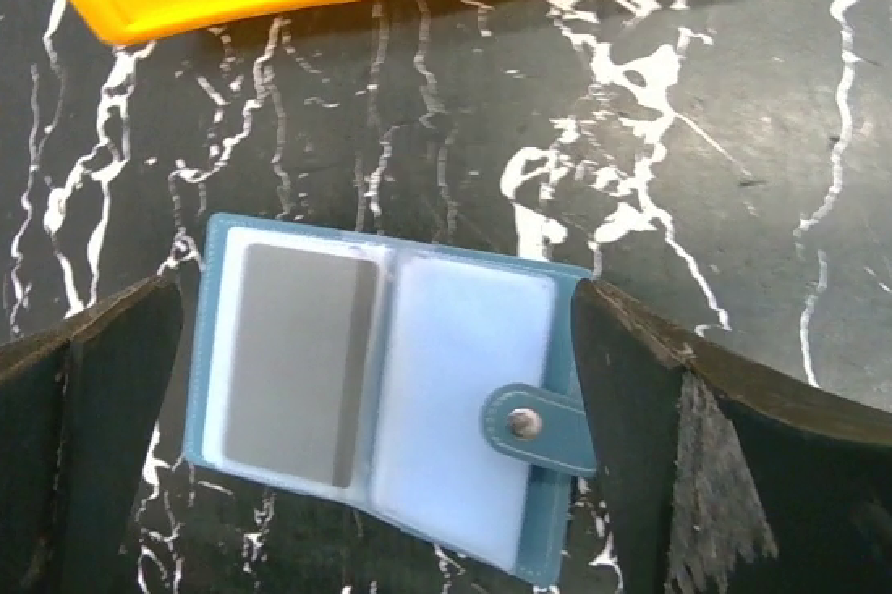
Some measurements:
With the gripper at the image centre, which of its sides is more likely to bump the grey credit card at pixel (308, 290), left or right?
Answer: left
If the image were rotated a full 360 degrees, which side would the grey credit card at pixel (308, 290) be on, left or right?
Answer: left
